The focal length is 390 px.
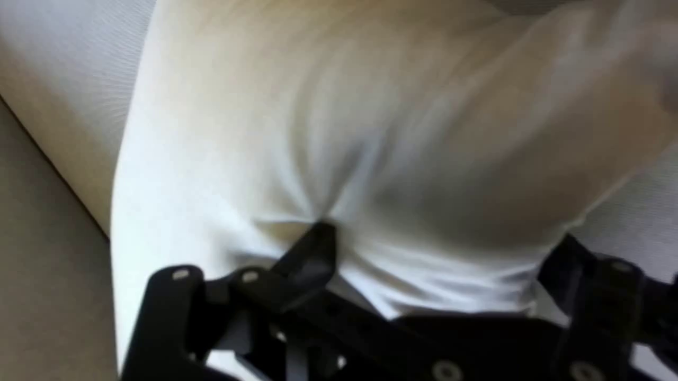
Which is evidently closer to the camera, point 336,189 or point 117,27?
point 336,189

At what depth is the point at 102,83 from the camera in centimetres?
37.7

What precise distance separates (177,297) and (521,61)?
126 mm

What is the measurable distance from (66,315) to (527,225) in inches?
19.09

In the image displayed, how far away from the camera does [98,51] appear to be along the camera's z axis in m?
0.366

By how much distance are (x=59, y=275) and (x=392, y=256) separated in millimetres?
462

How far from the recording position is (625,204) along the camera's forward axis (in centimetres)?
19.7

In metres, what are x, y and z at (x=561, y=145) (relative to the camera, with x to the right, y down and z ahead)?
(0.071, -0.015, 0.127)

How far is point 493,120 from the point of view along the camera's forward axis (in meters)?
0.128

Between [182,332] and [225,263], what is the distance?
100 millimetres

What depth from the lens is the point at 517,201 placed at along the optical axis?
0.431 feet

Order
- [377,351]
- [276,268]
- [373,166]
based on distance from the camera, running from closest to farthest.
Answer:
[377,351] < [276,268] < [373,166]

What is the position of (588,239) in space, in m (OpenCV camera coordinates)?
(0.132, 0.026, 0.209)

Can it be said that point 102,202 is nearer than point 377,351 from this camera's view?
No

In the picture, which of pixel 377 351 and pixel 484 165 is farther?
pixel 484 165

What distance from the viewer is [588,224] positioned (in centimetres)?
20.6

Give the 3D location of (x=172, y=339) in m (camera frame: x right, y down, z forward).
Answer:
(-0.037, 0.032, 0.084)

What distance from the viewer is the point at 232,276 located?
107mm

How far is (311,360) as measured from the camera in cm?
10.1

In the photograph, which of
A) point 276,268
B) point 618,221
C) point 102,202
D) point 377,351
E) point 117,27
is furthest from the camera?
point 102,202

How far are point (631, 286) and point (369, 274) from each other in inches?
3.28

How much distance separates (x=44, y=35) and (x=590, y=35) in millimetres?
492

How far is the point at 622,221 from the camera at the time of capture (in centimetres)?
20.1
